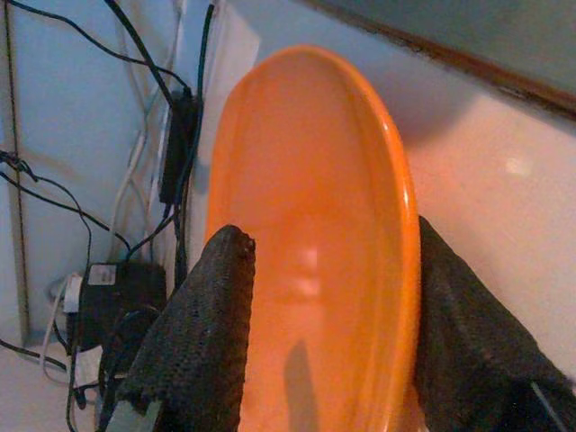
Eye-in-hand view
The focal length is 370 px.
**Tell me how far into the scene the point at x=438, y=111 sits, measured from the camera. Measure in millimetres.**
102 mm

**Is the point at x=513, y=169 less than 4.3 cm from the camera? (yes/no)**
no

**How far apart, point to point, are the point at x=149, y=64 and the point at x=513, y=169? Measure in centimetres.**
36.4 cm

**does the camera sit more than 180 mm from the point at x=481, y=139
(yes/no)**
no

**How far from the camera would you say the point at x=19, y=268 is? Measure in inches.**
20.2 in

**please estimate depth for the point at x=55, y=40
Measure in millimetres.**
359 mm

